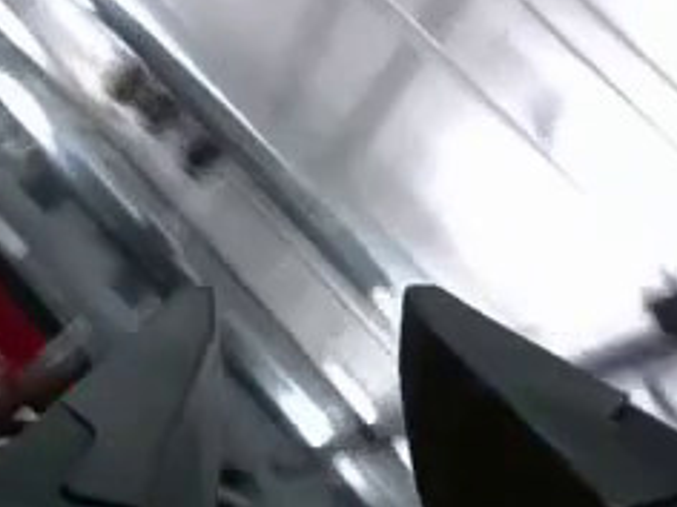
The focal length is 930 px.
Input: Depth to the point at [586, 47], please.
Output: That's 228.8 centimetres.
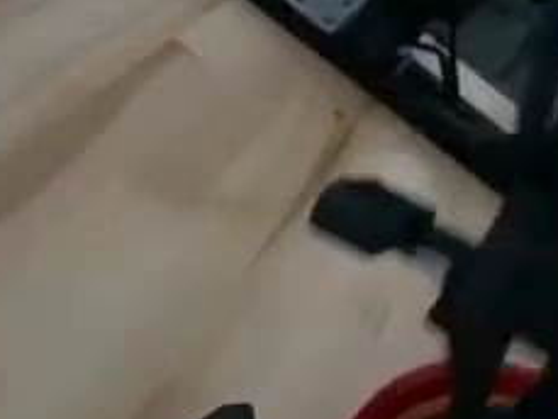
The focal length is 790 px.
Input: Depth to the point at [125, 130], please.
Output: That's 51.2 centimetres.
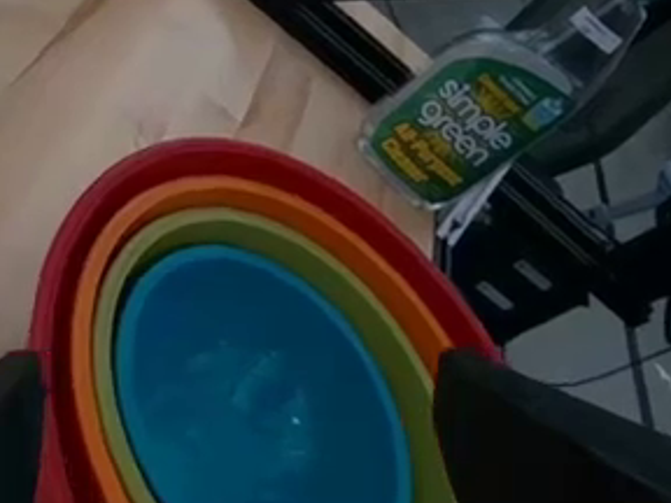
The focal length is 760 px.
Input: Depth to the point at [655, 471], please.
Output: That's 7.7 centimetres.
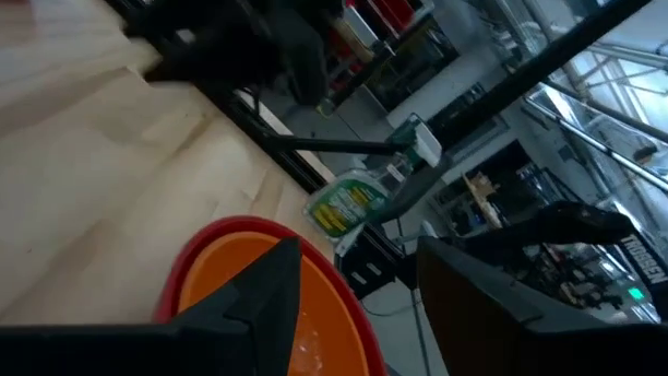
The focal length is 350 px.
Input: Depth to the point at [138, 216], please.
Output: That's 39.1 centimetres.
